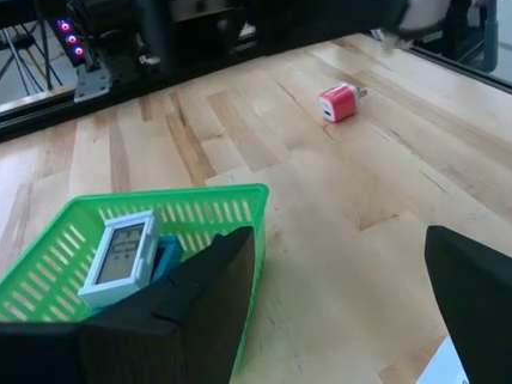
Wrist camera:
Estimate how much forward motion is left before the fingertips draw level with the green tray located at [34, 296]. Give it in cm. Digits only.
9.8
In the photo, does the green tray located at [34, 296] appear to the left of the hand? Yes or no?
Yes
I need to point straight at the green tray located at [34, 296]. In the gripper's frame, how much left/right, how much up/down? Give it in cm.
left 17.8, down 9.6
